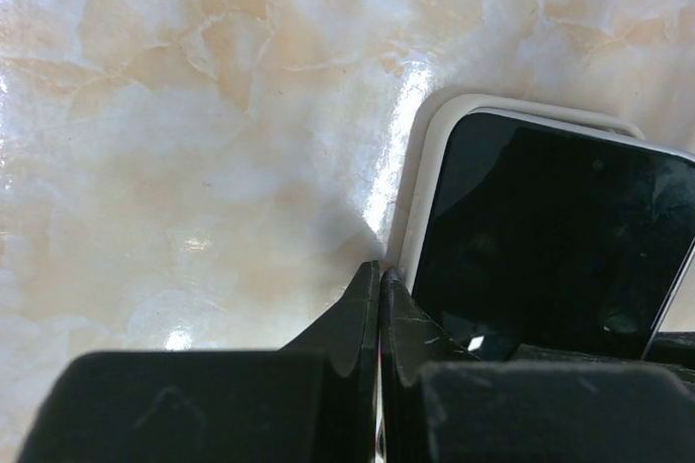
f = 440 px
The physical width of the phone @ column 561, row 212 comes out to 4 inches.
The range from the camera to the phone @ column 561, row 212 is 5 inches.
